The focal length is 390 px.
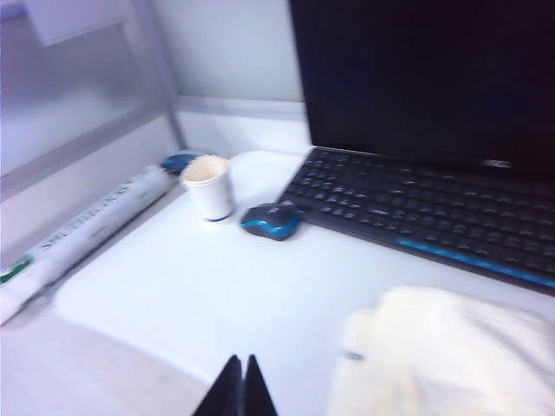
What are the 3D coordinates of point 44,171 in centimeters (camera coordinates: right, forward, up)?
(-44.8, 74.7, 6.7)

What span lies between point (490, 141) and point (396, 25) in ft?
0.583

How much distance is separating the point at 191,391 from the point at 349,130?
1.323ft

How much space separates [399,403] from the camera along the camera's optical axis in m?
0.335

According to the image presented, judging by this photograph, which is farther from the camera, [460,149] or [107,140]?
[107,140]

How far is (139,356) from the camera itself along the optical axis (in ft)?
1.721

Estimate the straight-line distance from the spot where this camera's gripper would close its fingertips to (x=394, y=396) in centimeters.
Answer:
29.7

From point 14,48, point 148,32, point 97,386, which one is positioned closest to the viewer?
point 97,386

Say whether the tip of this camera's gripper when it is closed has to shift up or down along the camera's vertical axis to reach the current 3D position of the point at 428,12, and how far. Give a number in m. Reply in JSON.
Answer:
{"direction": "up", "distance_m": 0.242}

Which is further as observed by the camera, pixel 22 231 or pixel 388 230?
pixel 22 231

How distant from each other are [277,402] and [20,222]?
61.5 centimetres

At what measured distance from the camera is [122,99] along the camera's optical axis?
877 mm

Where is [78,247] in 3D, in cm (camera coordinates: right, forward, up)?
(-35.7, 69.5, -7.1)

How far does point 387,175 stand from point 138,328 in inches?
15.64

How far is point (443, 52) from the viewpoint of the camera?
43.6 centimetres

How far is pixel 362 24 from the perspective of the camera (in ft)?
1.523

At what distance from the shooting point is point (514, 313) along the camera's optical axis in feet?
1.179

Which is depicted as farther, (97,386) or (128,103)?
(128,103)

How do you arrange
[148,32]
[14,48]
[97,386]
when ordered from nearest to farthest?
[97,386], [14,48], [148,32]

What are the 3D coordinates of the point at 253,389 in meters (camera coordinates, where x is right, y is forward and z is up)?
(-0.006, 0.084, -0.039)

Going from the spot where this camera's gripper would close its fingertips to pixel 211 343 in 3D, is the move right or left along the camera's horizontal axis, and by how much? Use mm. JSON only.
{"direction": "left", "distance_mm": 72}

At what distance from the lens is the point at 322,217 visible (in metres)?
0.574

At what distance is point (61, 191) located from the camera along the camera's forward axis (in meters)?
0.779

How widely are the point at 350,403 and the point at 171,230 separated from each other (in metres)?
0.414

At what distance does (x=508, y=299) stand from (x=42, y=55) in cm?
83.3

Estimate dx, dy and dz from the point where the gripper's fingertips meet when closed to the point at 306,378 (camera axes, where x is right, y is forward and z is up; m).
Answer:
(0.033, 0.295, -0.132)

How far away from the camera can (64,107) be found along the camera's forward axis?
779mm
